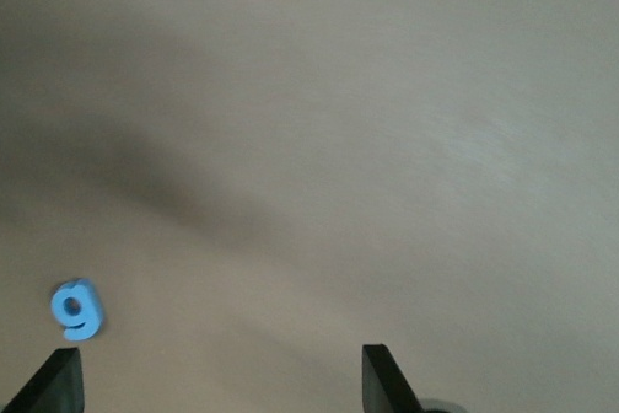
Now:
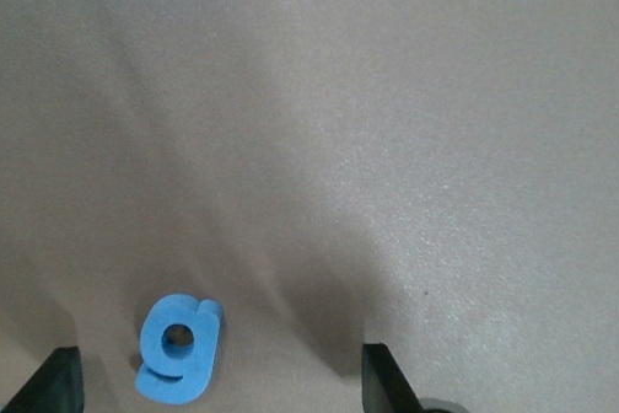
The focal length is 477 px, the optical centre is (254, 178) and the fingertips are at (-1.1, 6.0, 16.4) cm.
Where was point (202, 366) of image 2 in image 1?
[90, 313]
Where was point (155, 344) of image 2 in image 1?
[62, 312]
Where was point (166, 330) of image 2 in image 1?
[63, 303]
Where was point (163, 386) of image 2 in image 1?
[77, 331]
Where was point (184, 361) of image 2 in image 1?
[80, 315]
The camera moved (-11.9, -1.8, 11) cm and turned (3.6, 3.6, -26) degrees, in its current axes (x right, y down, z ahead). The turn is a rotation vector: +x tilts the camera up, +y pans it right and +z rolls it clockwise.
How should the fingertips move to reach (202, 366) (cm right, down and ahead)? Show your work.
Match in image 1: (90, 313)
Lens distortion: small
With the camera's turn undone = (90, 313) rotated by (-3.6, -3.6, 26) degrees = (2, 252)
Shift in x = 2 - 202 = -200 px
Pixels from centre = 2 - 254 = -252 px
Depth = (focal length · move right - pixels from centre · move ahead) / shift = (477 · (-11.9) - (-252) · 11) / (-200) = (-5676.3 - (-2772)) / (-200) = -2904.3 / (-200) = 14.5 cm
Right of the camera = (x - centre x) · depth / focal length = (202 - 254) · 14.5 / 477 = -1.6 cm
Down from the camera = (y - centre y) · depth / focal length = (366 - 178) · 14.5 / 477 = 5.7 cm
From the fingertips = (right, down, depth) - fingertips = (-1.6, 5.7, 14.5) - (-1.1, 6.0, 16.4) = (-0.5, -0.3, -1.9) cm
Between the fingers? yes
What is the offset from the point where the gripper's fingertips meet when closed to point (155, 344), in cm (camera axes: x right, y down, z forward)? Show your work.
Match in image 1: (62, 312)
Lens distortion: small
With the camera's turn undone = (62, 312) rotated by (-3.6, -3.6, 26) degrees = (-24, 239)
Shift in x = -24 - 155 = -179 px
Pixels from centre = -24 - 254 = -278 px
Depth = (focal length · move right - pixels from centre · move ahead) / shift = (477 · (-11.9) - (-278) · 11) / (-179) = (-5676.3 - (-3058)) / (-179) = -2618.3 / (-179) = 14.6 cm
Right of the camera = (x - centre x) · depth / focal length = (155 - 254) · 14.6 / 477 = -3.0 cm
Down from the camera = (y - centre y) · depth / focal length = (344 - 178) · 14.6 / 477 = 5.1 cm
From the fingertips = (right, down, depth) - fingertips = (-3.0, 5.1, 14.6) - (-1.1, 6.0, 16.4) = (-1.9, -0.9, -1.8) cm
Between the fingers? maybe
